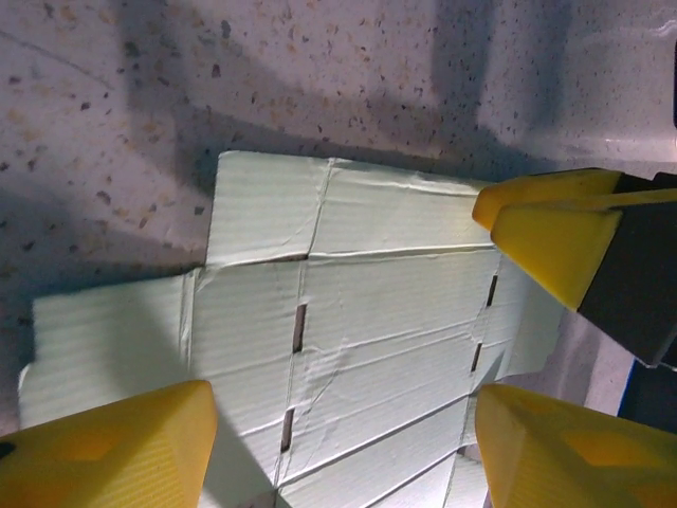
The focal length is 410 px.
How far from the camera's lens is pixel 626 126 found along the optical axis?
34.2 centimetres

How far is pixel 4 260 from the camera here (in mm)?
96

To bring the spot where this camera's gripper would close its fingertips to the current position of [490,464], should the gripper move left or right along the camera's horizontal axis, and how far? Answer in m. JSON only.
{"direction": "right", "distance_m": 0.030}

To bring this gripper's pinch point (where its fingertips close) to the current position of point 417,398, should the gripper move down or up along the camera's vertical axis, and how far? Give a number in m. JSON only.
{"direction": "down", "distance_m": 0.047}

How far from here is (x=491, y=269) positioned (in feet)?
0.821

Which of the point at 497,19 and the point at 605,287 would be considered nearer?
the point at 605,287

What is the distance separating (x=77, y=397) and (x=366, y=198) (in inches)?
4.63

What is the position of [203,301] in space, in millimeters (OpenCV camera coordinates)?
(-43, 15, 132)

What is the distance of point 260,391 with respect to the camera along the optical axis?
0.513 ft

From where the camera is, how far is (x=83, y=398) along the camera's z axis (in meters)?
0.115

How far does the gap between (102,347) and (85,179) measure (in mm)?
47

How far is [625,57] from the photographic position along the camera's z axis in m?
0.305

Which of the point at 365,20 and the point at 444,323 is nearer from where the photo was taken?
the point at 365,20

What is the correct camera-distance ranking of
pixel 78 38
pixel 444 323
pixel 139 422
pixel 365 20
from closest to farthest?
1. pixel 139 422
2. pixel 78 38
3. pixel 365 20
4. pixel 444 323

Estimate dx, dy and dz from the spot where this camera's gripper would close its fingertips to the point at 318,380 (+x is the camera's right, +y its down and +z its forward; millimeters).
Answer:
(-10, 20, 83)

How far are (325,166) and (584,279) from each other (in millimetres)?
95

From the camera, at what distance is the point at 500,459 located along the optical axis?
79 mm

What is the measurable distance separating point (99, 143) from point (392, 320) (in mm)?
142

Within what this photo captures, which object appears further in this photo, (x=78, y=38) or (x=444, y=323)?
(x=444, y=323)

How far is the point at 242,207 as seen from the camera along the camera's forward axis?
0.133 meters

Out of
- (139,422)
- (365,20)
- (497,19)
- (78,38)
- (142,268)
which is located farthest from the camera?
(497,19)

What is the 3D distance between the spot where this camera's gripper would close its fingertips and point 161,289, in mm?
66

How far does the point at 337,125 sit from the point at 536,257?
84mm

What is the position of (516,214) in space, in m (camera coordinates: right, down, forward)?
(0.064, -0.014, 0.147)

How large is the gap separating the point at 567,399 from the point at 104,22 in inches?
19.29

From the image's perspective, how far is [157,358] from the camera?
12.6cm

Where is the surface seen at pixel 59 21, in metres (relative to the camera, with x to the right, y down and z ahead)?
(-0.063, -0.052, 0.092)
